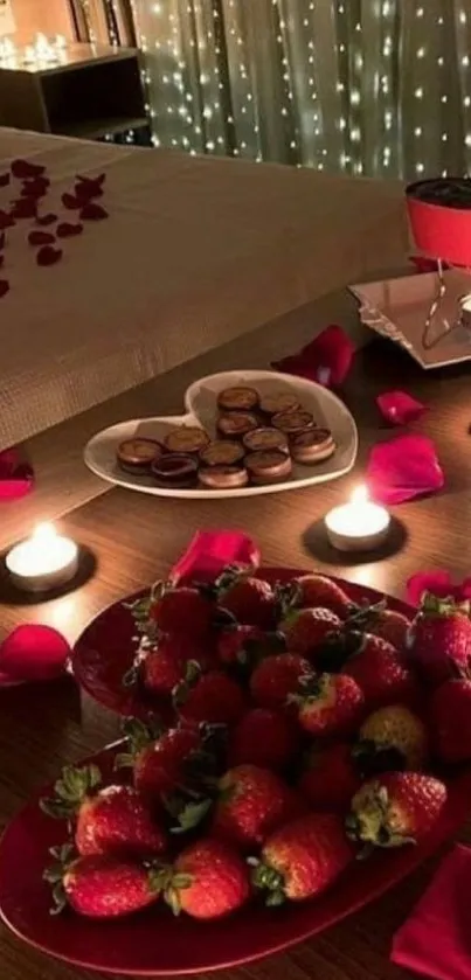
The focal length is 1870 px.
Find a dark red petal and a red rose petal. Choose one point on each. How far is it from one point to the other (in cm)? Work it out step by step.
Dark red petal: at (403, 470), depth ≈ 109.9 cm
Red rose petal: at (321, 358), depth ≈ 124.7 cm
Difference across the image ≈ 8.7 cm
Depth difference = 124.7 − 109.9 = 14.8 cm
Total distance = √(difference across the image² + depth difference²) = √(8.7² + 14.8²) = 17.2 cm
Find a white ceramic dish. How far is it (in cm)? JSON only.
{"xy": [208, 415], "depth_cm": 117.1}
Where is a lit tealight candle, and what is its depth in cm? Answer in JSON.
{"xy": [42, 561], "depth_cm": 105.1}
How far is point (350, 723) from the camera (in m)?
0.811
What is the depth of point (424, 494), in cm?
108.9
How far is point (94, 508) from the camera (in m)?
1.126
